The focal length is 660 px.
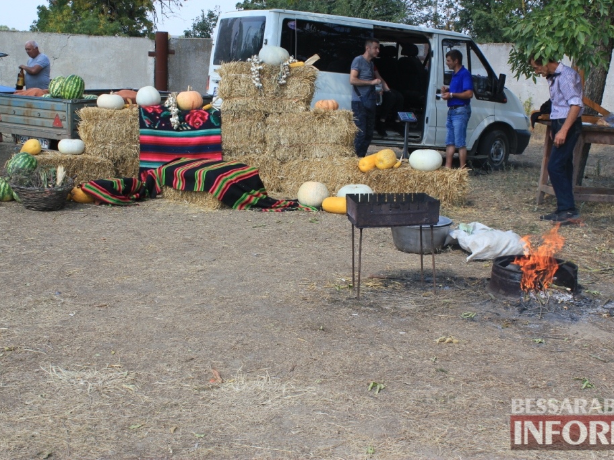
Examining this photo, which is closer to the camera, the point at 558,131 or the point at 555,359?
the point at 555,359

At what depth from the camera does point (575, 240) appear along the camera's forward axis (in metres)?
7.34

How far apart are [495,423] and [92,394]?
221 centimetres

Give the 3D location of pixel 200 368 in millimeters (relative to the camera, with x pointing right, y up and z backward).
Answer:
(-649, -846, -4021)

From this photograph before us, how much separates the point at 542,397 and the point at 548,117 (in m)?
6.29

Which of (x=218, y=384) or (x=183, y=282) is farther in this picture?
(x=183, y=282)

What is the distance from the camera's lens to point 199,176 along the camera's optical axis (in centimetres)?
869

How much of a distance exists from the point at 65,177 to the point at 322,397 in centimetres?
595

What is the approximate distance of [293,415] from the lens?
3534 millimetres

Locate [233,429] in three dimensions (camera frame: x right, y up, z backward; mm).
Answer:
(-378, -1028, -3398)

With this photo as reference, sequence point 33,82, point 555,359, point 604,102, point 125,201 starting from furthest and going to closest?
point 604,102, point 33,82, point 125,201, point 555,359

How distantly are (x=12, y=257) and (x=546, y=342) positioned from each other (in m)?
4.81

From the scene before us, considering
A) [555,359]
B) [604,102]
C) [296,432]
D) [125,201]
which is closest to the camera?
[296,432]

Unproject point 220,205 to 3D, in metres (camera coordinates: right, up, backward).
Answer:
(-1.14, 0.33, -8.70)

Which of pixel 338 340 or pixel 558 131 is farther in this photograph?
pixel 558 131

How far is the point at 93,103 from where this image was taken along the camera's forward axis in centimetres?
1000

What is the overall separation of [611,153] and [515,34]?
34.2 feet

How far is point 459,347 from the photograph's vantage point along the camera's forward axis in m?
4.38

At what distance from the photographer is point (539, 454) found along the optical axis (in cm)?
321

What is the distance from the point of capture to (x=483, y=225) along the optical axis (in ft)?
22.5

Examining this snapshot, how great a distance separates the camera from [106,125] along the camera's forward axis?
9.44m

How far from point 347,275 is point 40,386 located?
9.54 ft

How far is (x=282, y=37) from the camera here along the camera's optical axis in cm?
1050
